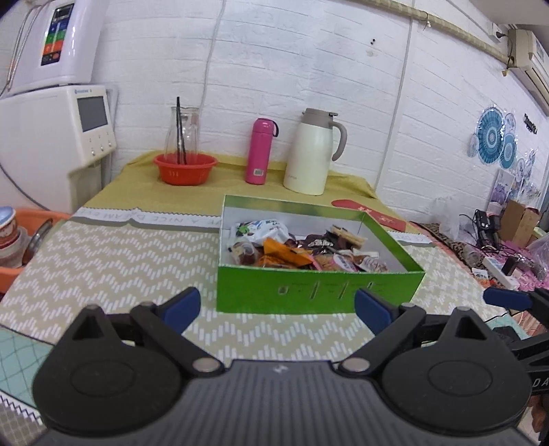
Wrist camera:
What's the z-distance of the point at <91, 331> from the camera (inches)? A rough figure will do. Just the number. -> 3
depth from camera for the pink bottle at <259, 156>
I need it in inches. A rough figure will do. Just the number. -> 29
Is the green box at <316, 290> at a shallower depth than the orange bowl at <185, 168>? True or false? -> True
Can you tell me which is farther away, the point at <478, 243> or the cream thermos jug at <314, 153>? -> point at <478, 243>
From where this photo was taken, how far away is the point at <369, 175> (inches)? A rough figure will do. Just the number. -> 36
